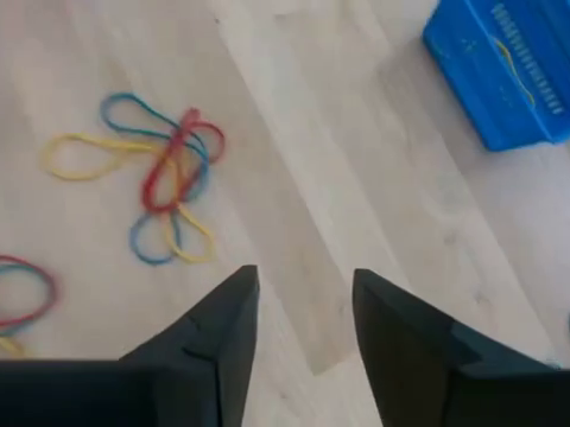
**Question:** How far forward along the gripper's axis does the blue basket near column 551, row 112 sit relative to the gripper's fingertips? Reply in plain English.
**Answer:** That'd be 26.7cm.

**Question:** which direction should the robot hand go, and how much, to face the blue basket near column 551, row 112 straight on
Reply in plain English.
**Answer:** Approximately 24.5cm to the right and 2.1cm up.

